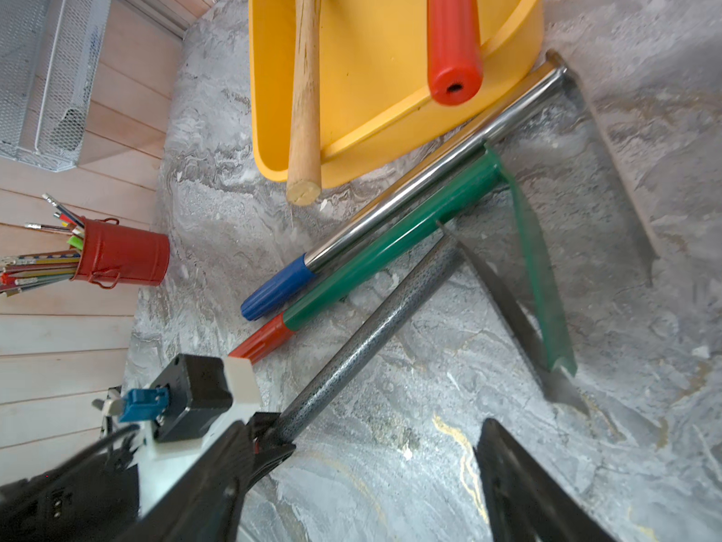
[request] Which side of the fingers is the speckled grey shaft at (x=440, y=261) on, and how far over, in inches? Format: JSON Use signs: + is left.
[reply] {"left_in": -2.0}
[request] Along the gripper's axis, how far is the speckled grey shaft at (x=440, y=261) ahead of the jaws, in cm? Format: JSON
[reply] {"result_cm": 13.5}
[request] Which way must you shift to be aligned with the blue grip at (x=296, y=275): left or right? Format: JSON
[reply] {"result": "left"}
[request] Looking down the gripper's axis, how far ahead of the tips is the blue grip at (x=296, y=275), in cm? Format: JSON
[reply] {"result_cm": 20.8}
